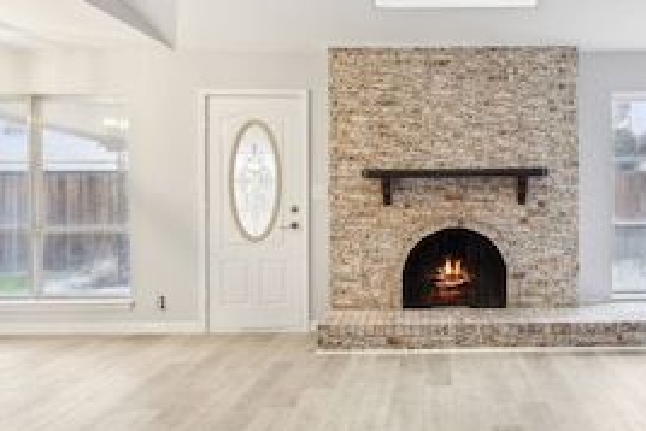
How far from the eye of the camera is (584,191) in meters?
6.10

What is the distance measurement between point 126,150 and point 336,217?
1995 mm

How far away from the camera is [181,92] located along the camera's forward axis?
21.5ft

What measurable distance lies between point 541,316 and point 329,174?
7.37 ft

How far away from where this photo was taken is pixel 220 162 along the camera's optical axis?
6.52 metres

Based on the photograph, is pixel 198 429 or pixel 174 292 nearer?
pixel 198 429

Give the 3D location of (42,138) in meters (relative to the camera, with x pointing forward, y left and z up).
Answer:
(6.85, 2.42, 0.70)

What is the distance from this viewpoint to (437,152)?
6.05 meters

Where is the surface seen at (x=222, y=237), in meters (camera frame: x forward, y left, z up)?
(6.50, 0.83, -0.19)

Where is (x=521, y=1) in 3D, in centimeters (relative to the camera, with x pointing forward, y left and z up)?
(530, -159, 171)

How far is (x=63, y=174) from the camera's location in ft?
22.4

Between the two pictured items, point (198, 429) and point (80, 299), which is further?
point (80, 299)

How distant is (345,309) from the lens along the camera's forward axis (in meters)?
6.16

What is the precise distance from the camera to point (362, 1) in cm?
518

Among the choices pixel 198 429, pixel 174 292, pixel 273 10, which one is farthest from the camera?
pixel 174 292

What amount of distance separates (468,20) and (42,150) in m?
4.00

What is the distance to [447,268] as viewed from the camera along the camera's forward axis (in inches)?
248

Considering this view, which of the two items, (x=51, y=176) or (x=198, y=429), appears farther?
(x=51, y=176)

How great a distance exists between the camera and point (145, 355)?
5.71 meters

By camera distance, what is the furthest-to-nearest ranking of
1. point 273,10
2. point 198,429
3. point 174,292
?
point 174,292 → point 273,10 → point 198,429

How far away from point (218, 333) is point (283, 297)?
637mm

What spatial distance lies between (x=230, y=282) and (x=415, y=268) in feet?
5.44

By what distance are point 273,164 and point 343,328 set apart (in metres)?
1.75
